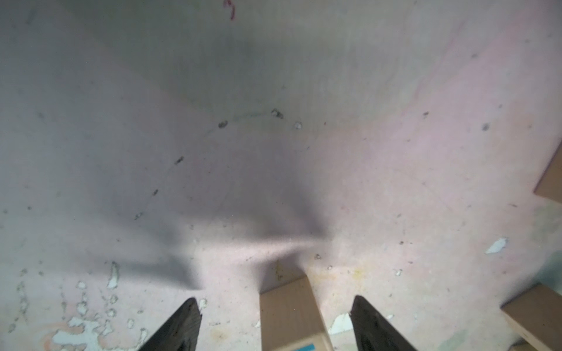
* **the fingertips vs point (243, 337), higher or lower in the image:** higher
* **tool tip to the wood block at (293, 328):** 1.4 cm
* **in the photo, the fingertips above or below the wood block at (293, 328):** above
